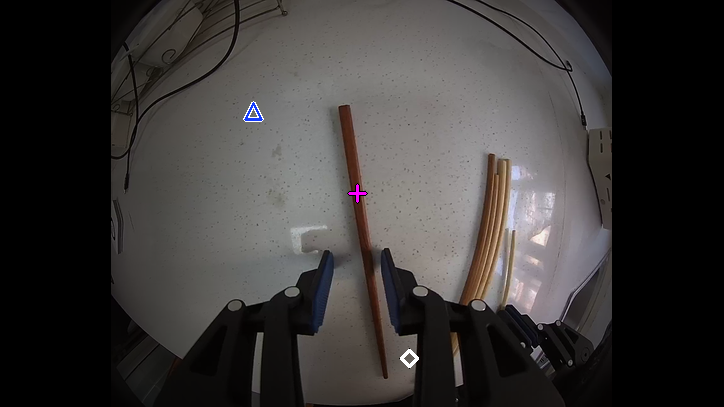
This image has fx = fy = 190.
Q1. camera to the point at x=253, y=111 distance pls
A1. 0.115 metres

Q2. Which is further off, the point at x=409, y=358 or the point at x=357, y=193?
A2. the point at x=409, y=358

